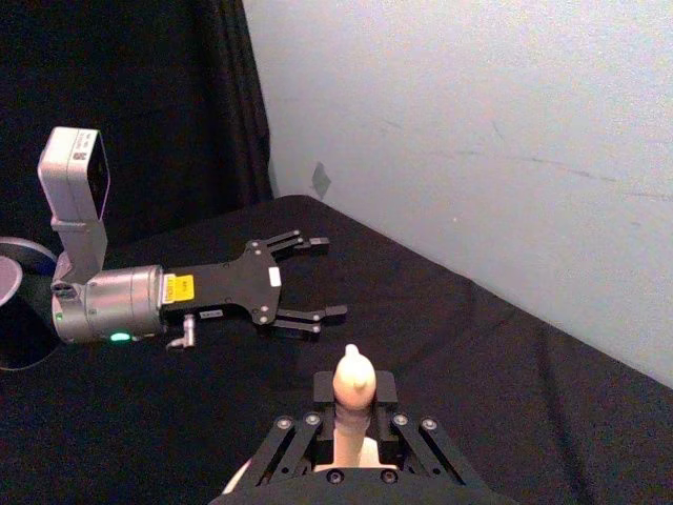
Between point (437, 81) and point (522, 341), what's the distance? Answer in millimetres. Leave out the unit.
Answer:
312
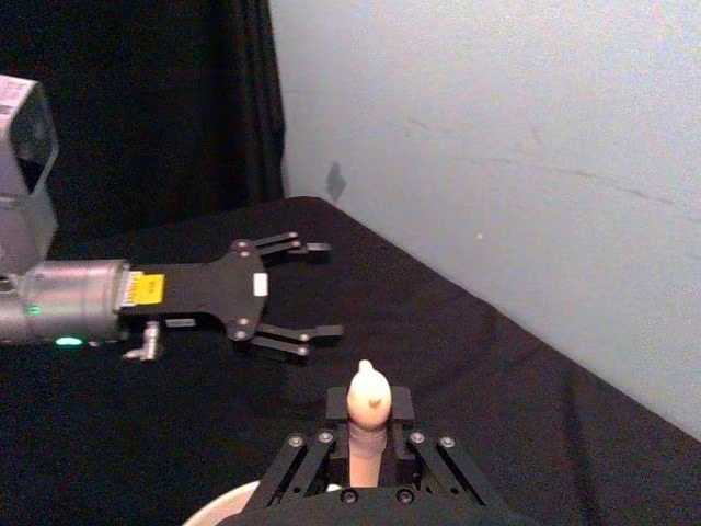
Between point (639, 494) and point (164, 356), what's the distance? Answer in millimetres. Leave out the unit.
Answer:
422
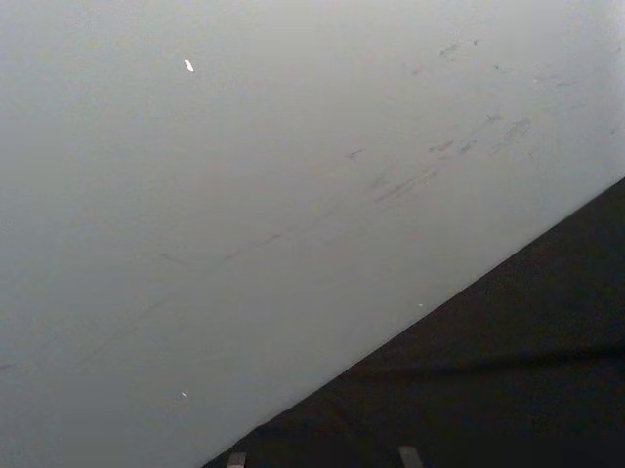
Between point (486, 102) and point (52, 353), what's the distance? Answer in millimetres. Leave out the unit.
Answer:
506
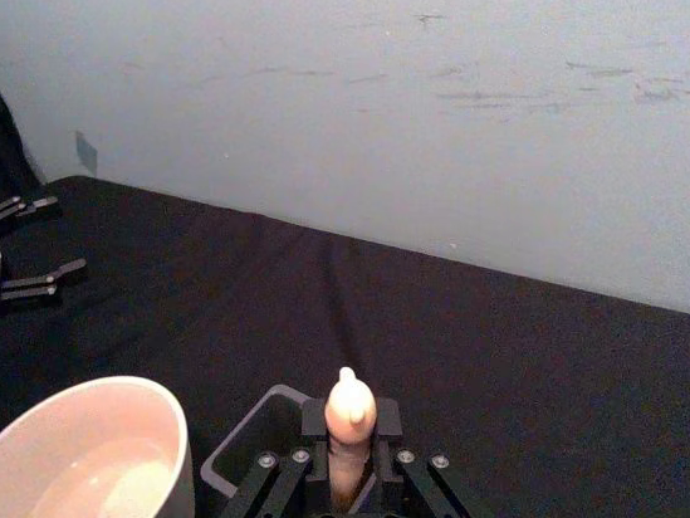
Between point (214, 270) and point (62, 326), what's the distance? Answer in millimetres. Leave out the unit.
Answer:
160
